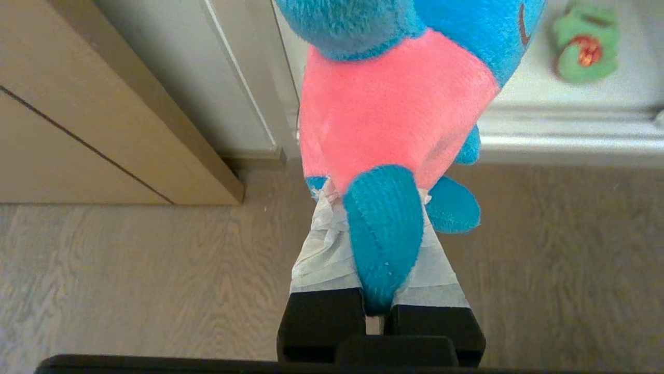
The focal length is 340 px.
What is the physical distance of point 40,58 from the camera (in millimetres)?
348

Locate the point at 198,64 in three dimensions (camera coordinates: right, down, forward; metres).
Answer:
(-0.199, -0.189, 0.500)

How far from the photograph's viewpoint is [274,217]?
741 mm

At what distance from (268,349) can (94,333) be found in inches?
14.27

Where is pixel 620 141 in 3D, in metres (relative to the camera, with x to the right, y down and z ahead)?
(0.584, -0.103, 0.677)

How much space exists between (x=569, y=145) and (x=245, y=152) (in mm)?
680

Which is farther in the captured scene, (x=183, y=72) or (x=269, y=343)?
(x=269, y=343)

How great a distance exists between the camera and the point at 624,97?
0.699m

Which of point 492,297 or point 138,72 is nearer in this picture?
point 138,72

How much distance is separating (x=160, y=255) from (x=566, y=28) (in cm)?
98.7

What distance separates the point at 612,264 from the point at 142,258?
0.963 meters

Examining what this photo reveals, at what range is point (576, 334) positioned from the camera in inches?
24.16

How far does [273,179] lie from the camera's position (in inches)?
30.55

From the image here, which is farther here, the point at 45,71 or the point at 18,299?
the point at 18,299

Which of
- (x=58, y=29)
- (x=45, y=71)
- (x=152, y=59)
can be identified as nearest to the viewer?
(x=58, y=29)

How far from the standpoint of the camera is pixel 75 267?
735 millimetres

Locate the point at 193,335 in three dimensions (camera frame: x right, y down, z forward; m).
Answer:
(-0.275, 0.284, 0.663)

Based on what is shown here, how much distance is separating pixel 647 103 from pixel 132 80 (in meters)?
0.936

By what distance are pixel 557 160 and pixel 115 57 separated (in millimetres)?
813

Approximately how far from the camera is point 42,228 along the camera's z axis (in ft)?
2.547

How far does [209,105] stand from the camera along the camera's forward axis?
590 millimetres

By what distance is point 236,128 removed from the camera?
0.660 metres

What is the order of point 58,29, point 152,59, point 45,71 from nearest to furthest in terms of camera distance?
point 58,29
point 45,71
point 152,59
